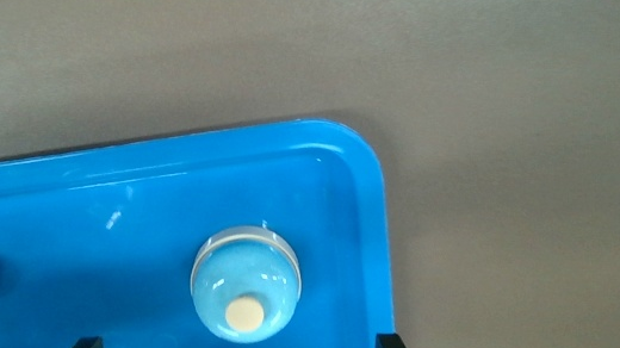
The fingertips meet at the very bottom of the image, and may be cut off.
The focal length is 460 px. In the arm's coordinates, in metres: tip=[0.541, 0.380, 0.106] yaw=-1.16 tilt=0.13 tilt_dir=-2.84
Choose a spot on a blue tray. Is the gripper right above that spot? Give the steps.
Blue tray: pixel (85, 238)
Going straight down, the gripper lands at: (250, 248)
Error right in the image ≈ -0.098 m
Error up in the image ≈ -0.003 m
Image right, in the arm's axes = (cos(yaw), sin(yaw)) = (cos(-1.16), sin(-1.16)) = (0.399, -0.917)
Image up, in the arm's axes = (-sin(yaw), cos(yaw)) = (0.917, 0.399)
Move = error right * image right + error up * image up = -0.098 * (0.399, -0.917) + (-0.003) * (0.917, 0.399) = (-0.042, 0.089) m
New position = tip + move = (0.541, 0.380) + (-0.042, 0.089) = (0.499, 0.469) m
Distance to move = sqrt((-0.042)^2 + 0.089^2) = 0.098 m
Lined up (within 0.02 m)? 0.098 >= 0.02, so no
